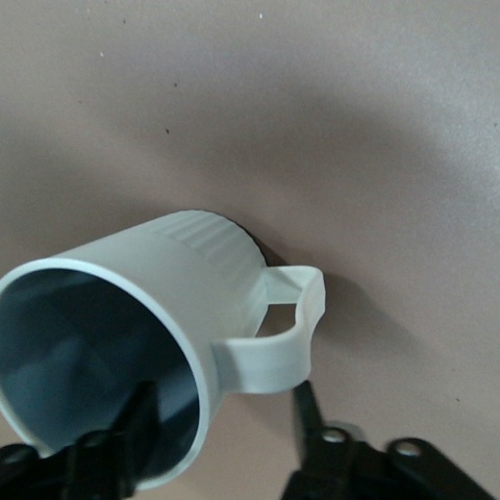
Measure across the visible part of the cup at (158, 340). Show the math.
Real size ≈ 7.7 cm
Opposite edges: (121, 232), (197, 453)
Size in the image = √((197 - 121)² + (453 - 232)²) = 234 px
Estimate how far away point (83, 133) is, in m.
0.207
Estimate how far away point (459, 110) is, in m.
0.157
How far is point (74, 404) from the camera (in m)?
0.156
